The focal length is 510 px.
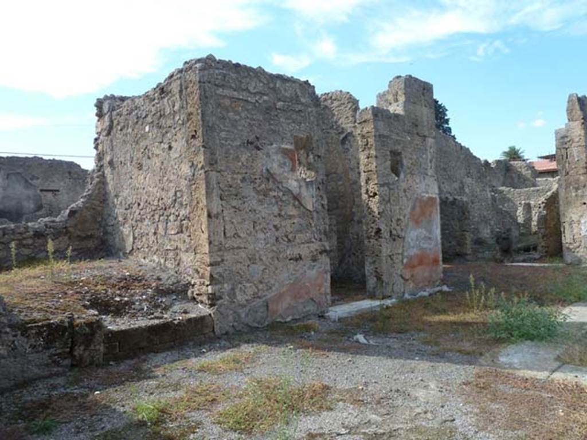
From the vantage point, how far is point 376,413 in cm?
323

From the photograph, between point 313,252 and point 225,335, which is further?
point 313,252

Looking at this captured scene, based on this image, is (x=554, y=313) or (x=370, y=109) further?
(x=370, y=109)

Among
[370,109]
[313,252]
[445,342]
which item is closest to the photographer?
[445,342]

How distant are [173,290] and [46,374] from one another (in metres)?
1.72

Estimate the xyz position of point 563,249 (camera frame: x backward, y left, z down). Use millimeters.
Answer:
(-12117, -6386, 699)

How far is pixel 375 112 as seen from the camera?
7.66 metres

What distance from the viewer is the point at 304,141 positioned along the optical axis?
21.1 feet

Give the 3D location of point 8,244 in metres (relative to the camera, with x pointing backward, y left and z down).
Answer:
(-6.70, 3.73, 0.33)

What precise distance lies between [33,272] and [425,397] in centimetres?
444

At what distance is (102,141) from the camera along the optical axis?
7426mm

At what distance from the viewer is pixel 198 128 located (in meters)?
5.36

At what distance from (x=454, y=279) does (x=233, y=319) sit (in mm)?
5576

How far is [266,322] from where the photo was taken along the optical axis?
577 centimetres

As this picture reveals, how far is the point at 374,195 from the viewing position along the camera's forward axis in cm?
761

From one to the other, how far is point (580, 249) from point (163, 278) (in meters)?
9.84

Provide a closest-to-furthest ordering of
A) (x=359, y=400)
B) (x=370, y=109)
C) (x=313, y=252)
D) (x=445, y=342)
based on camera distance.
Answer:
(x=359, y=400) → (x=445, y=342) → (x=313, y=252) → (x=370, y=109)

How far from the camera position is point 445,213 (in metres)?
13.0

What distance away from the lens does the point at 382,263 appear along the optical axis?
7602 mm

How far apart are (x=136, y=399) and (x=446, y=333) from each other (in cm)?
340

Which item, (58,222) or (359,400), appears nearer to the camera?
(359,400)

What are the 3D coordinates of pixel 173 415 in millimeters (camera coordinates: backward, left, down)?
(-3236, 756, 1234)

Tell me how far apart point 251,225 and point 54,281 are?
6.91 feet
